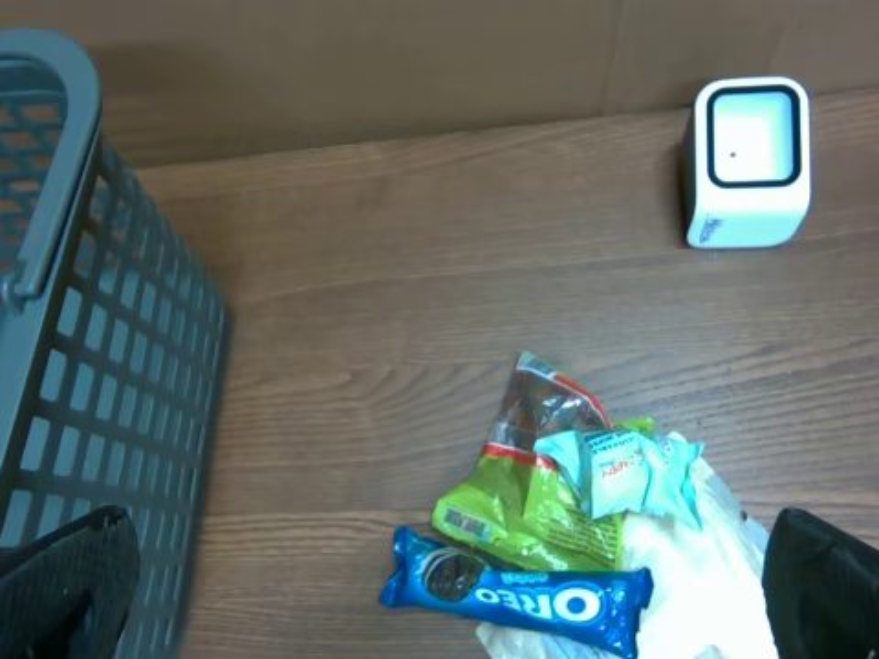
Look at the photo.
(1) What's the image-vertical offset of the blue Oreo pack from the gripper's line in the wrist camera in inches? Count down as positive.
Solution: +10.5
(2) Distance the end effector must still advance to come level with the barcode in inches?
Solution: 10.7
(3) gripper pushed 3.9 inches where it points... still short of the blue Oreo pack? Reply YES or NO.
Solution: YES
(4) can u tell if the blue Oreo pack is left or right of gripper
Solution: right
